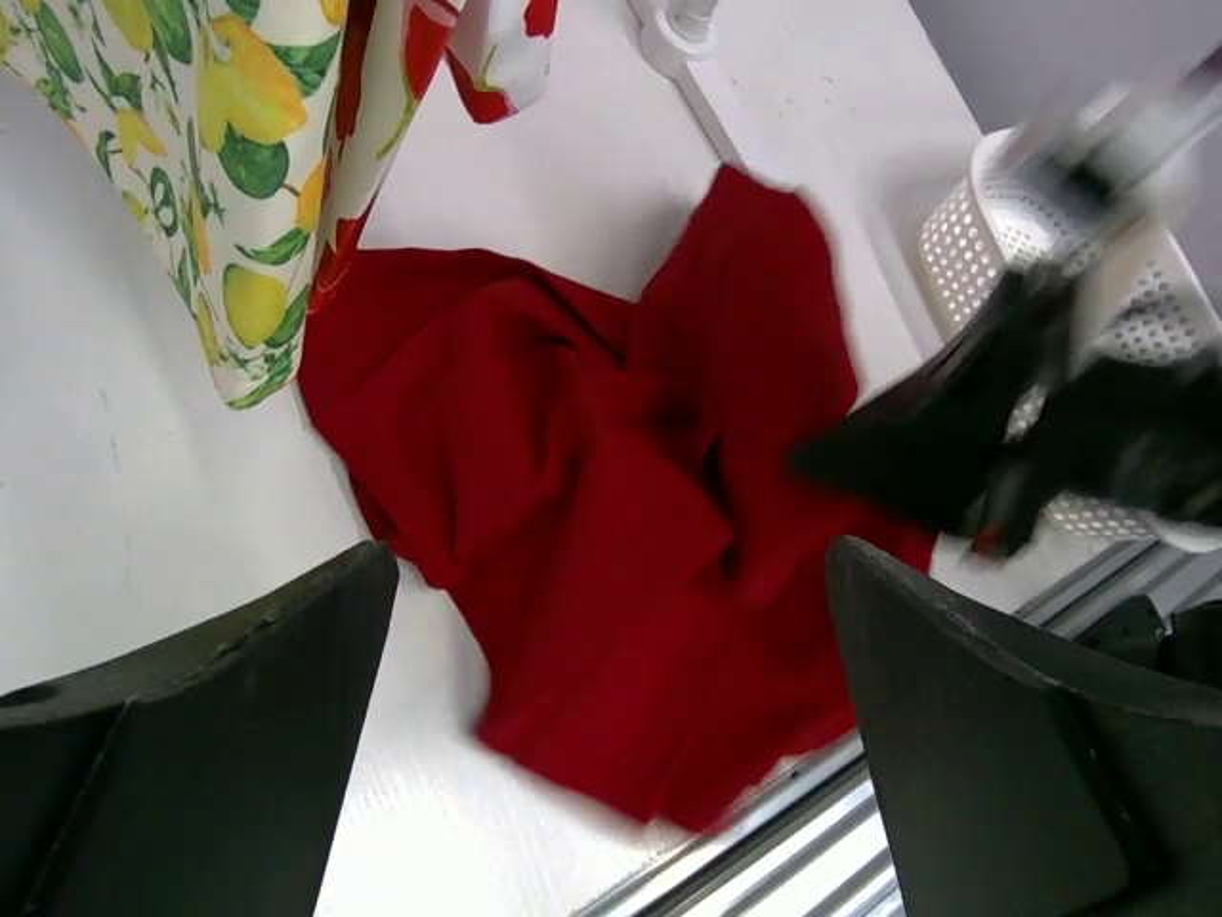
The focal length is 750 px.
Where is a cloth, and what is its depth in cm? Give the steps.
Location: (562, 447)
Opposite edges: (547, 271), (737, 796)
Span in pixels = sqrt((737 - 547)^2 + (796 - 271)^2) = 558 px
Actual span: about 32.0 cm
Depth = focal length * actual span / span in pixels = 750 * 32.0 / 558 = 43.0 cm
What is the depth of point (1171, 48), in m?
0.66
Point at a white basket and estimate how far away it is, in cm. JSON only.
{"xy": [1156, 316], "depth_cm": 66.8}
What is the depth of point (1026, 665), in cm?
8.2
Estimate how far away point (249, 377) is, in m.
0.20
